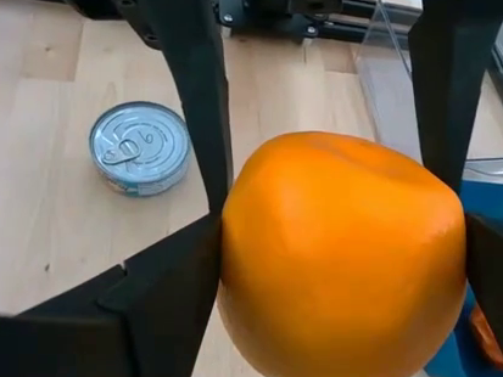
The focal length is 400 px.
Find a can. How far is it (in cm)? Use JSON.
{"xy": [138, 139], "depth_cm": 35.6}
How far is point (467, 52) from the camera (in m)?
0.122
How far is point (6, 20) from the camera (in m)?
0.409
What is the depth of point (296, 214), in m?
0.090
